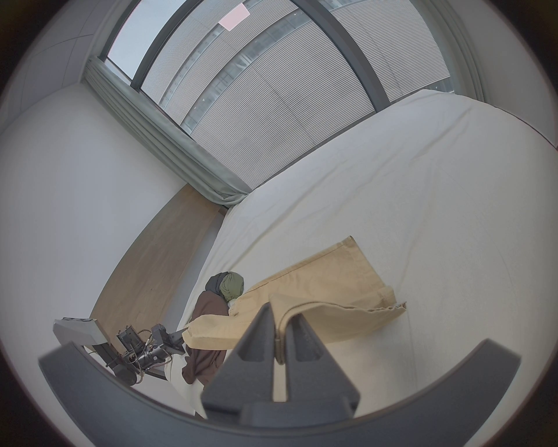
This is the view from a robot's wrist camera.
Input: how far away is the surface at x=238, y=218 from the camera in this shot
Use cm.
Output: 109.4cm or so.
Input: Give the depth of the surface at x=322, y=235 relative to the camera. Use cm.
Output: About 45.6cm.
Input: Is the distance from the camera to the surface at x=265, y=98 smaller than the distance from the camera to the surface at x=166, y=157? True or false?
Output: True
